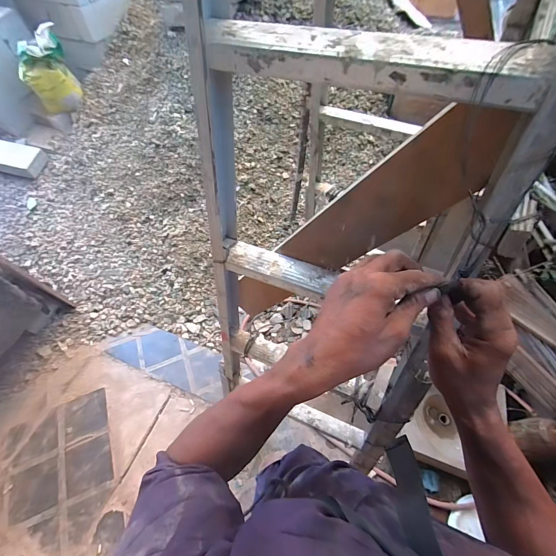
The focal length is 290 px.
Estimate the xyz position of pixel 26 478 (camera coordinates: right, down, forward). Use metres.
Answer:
(-1.121, 0.890, 1.303)

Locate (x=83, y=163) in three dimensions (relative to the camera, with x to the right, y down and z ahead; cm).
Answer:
(-135.6, -80.1, 204.4)

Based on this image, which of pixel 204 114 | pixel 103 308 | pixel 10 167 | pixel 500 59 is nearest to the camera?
pixel 500 59

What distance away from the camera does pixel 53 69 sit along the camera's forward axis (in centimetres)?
204.8

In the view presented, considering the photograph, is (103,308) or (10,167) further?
(10,167)

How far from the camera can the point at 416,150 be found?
320 millimetres

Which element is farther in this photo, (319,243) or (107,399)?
(107,399)

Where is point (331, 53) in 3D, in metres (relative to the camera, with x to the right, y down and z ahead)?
(0.048, -0.200, 0.261)

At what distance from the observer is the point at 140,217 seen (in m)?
1.883

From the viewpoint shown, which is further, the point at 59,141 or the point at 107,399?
the point at 59,141

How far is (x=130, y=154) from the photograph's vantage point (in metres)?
1.968

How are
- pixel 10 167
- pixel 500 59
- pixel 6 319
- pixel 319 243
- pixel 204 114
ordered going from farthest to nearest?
pixel 10 167, pixel 6 319, pixel 319 243, pixel 204 114, pixel 500 59

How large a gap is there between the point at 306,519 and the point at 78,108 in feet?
9.311

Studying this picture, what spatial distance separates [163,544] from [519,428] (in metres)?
1.521

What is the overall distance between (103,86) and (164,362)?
2.064m

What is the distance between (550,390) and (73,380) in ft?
7.156

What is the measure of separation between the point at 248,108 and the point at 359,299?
6.569 feet

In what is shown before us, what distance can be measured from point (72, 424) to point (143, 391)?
1.129 ft

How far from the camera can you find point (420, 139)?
0.313m

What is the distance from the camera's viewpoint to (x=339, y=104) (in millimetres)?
2033

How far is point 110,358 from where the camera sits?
161.4cm

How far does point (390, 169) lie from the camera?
13.57 inches

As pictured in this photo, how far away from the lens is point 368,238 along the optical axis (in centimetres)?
42.5
